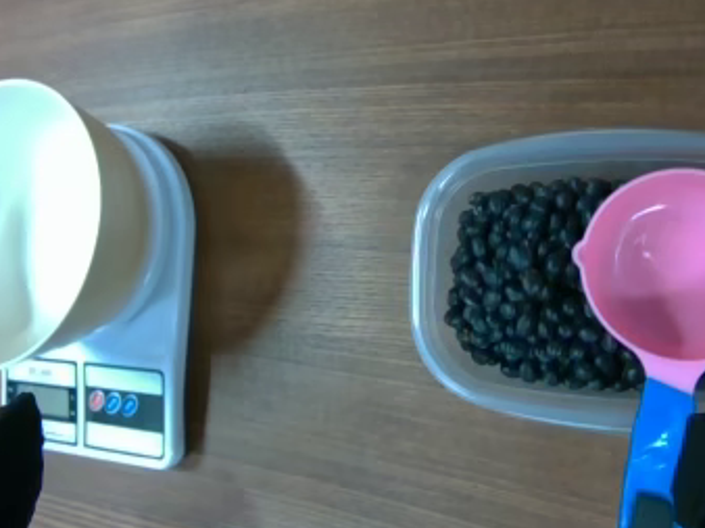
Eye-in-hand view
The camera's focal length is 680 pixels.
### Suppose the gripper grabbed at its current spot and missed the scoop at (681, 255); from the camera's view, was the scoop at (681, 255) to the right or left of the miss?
Right.

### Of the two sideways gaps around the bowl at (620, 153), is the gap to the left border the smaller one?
No.

